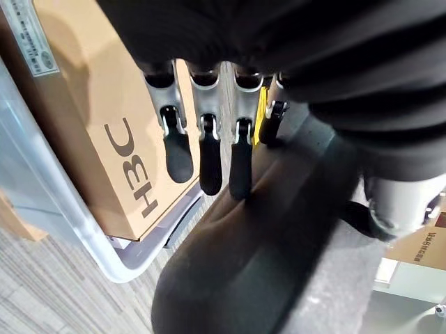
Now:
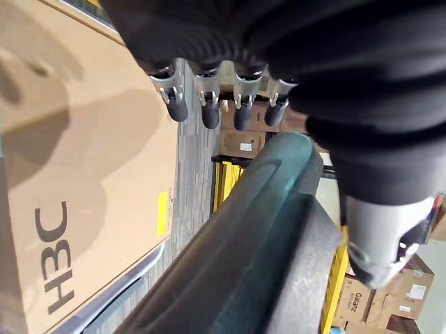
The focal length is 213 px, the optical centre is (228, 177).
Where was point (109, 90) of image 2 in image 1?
out of view
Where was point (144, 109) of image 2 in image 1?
hidden
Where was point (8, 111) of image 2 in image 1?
[48, 22]
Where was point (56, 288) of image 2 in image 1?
[142, 197]
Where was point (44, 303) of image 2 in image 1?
[138, 208]
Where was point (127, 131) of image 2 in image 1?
hidden
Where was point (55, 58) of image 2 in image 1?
out of view
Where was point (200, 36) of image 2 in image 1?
on the gripper
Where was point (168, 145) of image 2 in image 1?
hidden
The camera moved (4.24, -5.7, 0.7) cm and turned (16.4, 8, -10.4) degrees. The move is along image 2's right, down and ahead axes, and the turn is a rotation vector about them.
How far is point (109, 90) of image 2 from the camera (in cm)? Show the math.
In image 1: out of view, so can't triangulate
Depth ≈ 32.6 cm
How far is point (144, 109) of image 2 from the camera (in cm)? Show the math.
In image 1: hidden, so can't triangulate
Depth ≈ 40.8 cm
